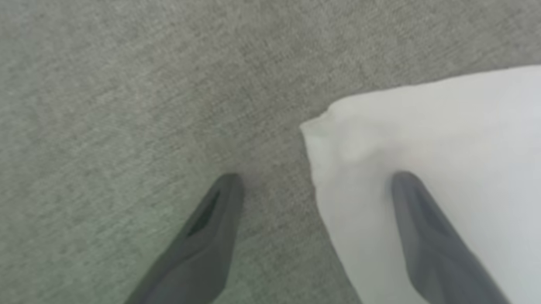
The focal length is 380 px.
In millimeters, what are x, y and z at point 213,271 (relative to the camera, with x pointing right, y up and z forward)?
(-12, -25, 83)

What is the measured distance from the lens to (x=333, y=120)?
109 millimetres

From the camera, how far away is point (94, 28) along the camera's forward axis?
0.125m

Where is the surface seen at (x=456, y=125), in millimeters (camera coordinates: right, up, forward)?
(54, 8, 102)

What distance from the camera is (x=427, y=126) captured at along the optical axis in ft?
0.342

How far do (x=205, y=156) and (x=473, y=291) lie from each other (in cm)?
7.7

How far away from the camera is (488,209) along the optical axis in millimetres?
98

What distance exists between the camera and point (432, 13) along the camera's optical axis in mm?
109

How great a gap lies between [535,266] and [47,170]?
0.466ft

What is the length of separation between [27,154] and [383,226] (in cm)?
10.5

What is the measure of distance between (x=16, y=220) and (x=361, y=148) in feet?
0.330

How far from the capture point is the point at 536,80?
0.100 m

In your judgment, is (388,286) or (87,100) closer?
(388,286)

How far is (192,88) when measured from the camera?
11.7 cm

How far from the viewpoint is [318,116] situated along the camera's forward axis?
10.9 centimetres

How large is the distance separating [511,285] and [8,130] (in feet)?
0.499

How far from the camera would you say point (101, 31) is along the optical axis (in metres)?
0.124

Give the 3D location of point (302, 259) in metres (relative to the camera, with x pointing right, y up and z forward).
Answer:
(0.009, -0.030, 0.105)

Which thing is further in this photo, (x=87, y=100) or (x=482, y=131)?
(x=87, y=100)
